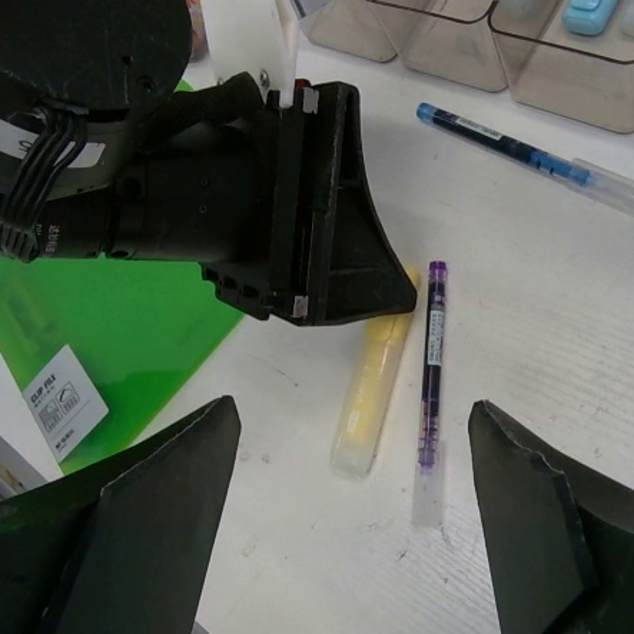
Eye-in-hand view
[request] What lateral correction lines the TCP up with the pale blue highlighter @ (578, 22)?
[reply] Right: 113 mm.
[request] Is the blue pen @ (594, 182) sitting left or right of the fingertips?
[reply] Right.
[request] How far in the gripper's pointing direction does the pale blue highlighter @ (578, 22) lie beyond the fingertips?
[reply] 244 mm.
